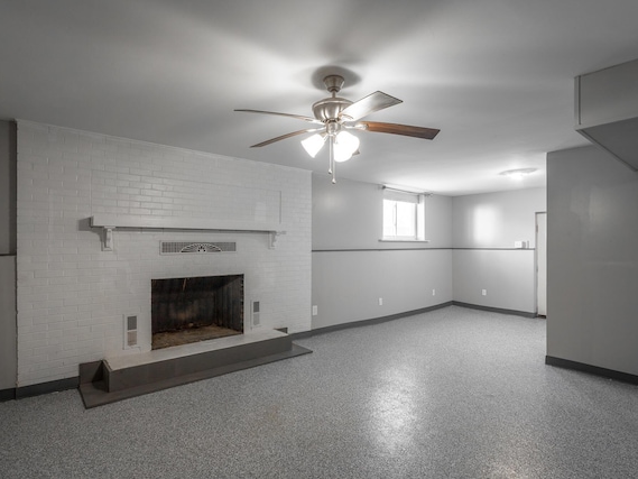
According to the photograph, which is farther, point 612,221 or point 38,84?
point 612,221

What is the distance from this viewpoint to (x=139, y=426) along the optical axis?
2.65 m

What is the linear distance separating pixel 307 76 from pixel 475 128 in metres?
1.79

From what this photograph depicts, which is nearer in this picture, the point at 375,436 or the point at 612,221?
the point at 375,436

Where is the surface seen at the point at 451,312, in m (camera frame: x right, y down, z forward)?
(2.58, 1.42, 7.05)

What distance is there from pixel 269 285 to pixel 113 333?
185cm

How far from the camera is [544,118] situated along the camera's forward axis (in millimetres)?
3026

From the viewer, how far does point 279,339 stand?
434 cm

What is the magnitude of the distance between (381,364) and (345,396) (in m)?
1.00

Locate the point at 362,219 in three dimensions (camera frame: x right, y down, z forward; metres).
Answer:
(0.72, -0.33, 5.97)

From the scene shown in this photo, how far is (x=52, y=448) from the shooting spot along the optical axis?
2.37 m

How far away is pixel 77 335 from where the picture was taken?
3.38 metres

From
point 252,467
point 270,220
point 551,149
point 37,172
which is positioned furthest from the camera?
point 270,220

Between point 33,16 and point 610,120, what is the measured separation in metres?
3.12

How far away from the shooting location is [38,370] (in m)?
3.19

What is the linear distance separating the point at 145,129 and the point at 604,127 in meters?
3.57

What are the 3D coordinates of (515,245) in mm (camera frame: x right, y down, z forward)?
(3637, 104, 6720)

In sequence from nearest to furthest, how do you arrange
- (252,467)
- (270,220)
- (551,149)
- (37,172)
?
1. (252,467)
2. (37,172)
3. (551,149)
4. (270,220)

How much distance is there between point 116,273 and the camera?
3602 mm

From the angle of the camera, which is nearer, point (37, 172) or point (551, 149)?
point (37, 172)

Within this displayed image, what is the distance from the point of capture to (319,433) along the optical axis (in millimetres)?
2563

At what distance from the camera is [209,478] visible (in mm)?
2075

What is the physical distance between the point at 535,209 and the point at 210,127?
5826mm
